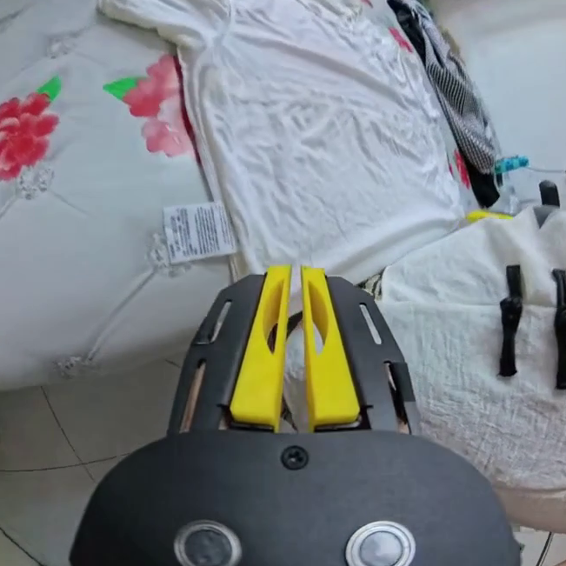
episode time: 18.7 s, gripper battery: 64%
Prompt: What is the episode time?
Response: 18.7 s

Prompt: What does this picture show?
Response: A black gripper with yellow fingertips points toward a white shirt spread on a bed with a red floral pattern, with other fabric lying nearby.

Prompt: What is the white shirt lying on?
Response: The flower-patterned bed

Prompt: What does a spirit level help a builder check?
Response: It helps check whether a surface is perfectly horizontal or vertical.

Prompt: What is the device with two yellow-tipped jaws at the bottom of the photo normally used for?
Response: It is used for gripping and picking up objects.

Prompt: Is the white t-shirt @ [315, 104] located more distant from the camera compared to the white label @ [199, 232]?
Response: yep

